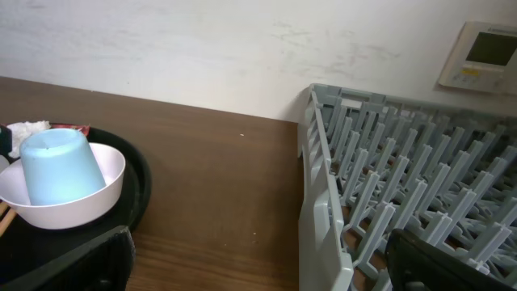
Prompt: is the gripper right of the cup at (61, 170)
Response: Yes

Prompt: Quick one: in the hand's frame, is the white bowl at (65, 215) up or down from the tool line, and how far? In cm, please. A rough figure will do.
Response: down 11

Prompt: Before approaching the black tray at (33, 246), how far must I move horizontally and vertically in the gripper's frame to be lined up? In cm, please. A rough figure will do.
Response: left 23 / down 13

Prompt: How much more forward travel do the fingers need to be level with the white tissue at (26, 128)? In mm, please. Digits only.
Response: 283

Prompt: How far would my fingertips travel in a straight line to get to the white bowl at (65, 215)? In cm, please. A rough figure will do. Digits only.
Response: 27

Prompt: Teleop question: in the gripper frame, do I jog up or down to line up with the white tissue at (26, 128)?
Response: down

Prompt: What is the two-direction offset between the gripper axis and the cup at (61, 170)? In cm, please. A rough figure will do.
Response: left 20 / down 6

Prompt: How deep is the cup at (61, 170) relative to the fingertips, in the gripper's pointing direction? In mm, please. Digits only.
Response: 156

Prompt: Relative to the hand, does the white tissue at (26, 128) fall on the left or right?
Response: left

